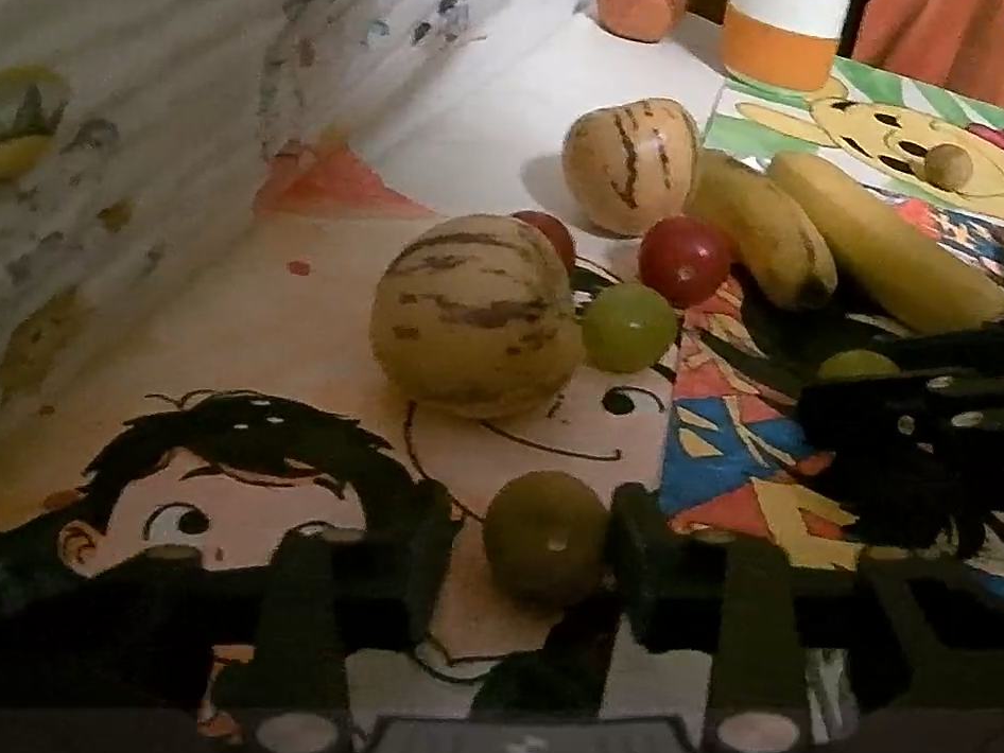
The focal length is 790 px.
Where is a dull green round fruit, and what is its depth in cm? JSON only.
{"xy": [548, 536], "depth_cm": 14.8}
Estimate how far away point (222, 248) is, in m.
0.20
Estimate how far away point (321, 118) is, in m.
0.22
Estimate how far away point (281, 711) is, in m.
0.06
